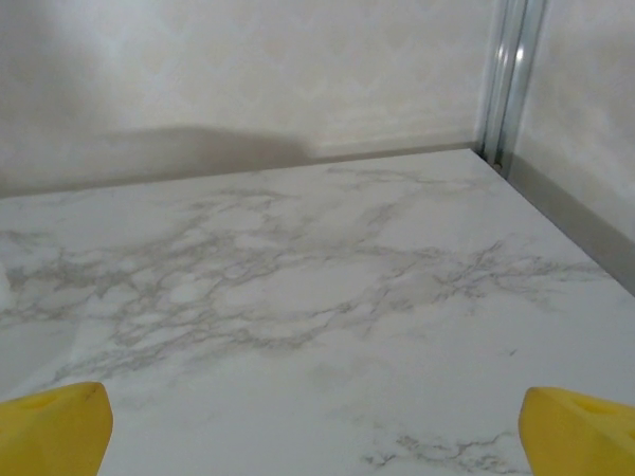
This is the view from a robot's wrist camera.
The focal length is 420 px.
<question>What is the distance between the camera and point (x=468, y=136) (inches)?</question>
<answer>I'd say 20.1 in.</answer>
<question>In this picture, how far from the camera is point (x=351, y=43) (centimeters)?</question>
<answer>42.9 cm from the camera.</answer>
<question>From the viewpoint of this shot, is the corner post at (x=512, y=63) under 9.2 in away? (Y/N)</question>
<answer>N</answer>
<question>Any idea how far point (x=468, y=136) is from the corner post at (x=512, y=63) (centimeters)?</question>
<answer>Straight line: 9.4 cm.</answer>
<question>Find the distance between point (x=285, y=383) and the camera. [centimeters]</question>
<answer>That's 23.7 cm.</answer>
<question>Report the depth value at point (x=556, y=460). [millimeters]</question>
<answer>81 mm.</answer>
